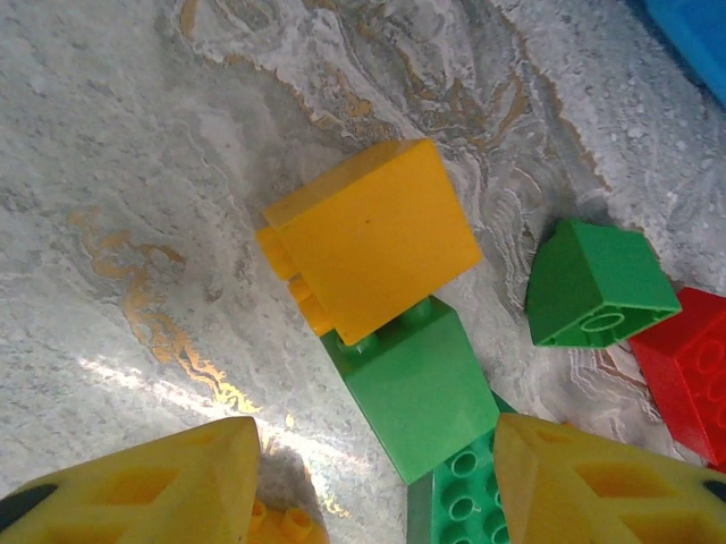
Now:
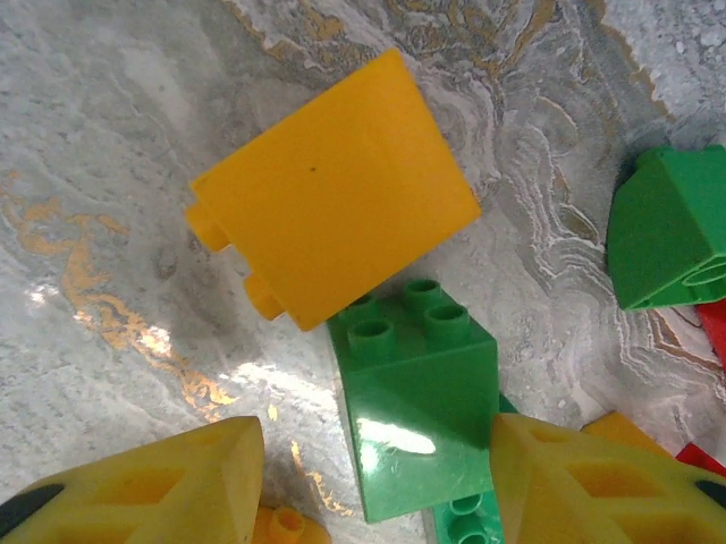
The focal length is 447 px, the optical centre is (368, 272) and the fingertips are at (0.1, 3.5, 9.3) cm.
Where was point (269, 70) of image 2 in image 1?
[313, 137]
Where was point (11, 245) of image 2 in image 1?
[85, 269]
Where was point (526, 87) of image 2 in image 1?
[505, 160]
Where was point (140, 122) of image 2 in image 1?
[206, 172]
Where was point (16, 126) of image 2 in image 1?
[105, 170]
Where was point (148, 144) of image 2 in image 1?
[211, 189]
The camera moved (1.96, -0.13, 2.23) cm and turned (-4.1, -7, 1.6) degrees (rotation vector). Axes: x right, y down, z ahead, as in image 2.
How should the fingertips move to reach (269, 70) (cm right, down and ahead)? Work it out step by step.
Same point in image 1: (313, 137)
Lens distortion: small
With the camera's turn undone = (313, 137) rotated by (4.1, 7, -1.6) degrees = (363, 103)
Parallax in x = 363 − 269 = 94 px
Pixels from centre = 363 − 368 = -5 px
Depth = (focal length × move right − pixels from centre × move ahead) / parallax = (447 × 1.96 − (-5) × 2.23) / 94 = (876.12 − (-11.15)) / 94 = 887.27 / 94 = 9.4 cm
Right of the camera = (x − centre x) × depth / focal length = (269 − 368) × 9.4 / 447 = -2.1 cm
Down from the camera = (y − centre y) × depth / focal length = (70 − 272) × 9.4 / 447 = -4.2 cm
Offset = (right, down, depth) − fingertips = (-2.1, -4.2, 9.4) − (0.1, 3.5, 9.3) = (-2.2, -7.7, 0.1) cm
Between the fingers? no
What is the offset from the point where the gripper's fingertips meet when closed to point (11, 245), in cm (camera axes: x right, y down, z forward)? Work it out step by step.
Same point in image 1: (85, 269)
Lens distortion: small
With the camera's turn undone = (85, 269) rotated by (4.1, 7, -1.6) degrees = (155, 245)
Parallax in x = 155 − 11 = 144 px
Pixels from centre = 155 − 368 = -213 px
Depth = (focal length × move right − pixels from centre × move ahead) / parallax = (447 × 1.96 − (-213) × 2.23) / 144 = (876.12 − (-474.99)) / 144 = 1351.11 / 144 = 9.4 cm
Right of the camera = (x − centre x) × depth / focal length = (11 − 368) × 9.4 / 447 = -7.5 cm
Down from the camera = (y − centre y) × depth / focal length = (245 − 272) × 9.4 / 447 = -0.6 cm
Offset = (right, down, depth) − fingertips = (-7.5, -0.6, 9.4) − (0.1, 3.5, 9.3) = (-7.6, -4.1, 0.1) cm
Between the fingers? no
